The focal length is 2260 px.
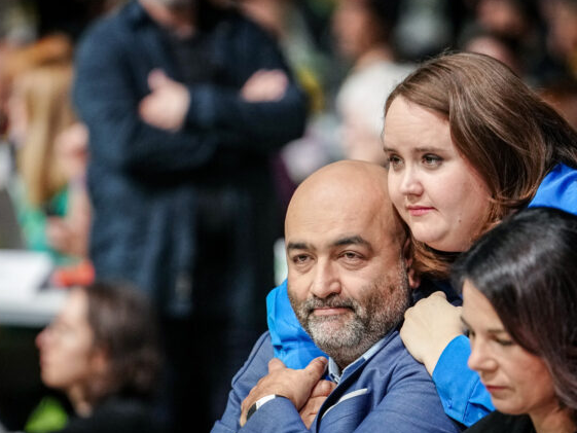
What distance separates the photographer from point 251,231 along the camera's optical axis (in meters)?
8.28

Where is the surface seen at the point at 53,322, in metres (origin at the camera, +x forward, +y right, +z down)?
(8.22, -0.85, 0.38)

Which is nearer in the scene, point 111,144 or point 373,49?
point 111,144

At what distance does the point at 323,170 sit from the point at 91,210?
4348 mm

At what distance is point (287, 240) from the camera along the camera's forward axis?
4532 mm

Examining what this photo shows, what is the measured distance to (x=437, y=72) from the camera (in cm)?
427

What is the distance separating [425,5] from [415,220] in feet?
44.1

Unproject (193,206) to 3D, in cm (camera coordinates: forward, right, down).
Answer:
(815, -34, -4)

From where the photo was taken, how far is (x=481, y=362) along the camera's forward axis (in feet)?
11.1

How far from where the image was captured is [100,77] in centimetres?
818

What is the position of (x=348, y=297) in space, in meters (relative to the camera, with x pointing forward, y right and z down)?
(4.37, 0.12, 0.16)

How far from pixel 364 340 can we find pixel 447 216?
1.07 feet

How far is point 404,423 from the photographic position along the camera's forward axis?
4050 mm

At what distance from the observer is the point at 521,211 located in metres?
3.59

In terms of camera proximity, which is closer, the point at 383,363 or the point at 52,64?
the point at 383,363

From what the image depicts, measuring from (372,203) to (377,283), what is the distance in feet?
0.59

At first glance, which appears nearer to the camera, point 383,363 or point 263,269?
point 383,363

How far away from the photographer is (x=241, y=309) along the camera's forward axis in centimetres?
821

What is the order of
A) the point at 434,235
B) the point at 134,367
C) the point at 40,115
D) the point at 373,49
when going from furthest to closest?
the point at 373,49
the point at 40,115
the point at 134,367
the point at 434,235

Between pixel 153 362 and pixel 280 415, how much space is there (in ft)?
12.5

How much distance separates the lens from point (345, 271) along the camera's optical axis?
174 inches

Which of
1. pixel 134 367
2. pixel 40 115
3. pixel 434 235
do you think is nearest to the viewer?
pixel 434 235

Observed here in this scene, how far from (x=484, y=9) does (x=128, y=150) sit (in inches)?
302
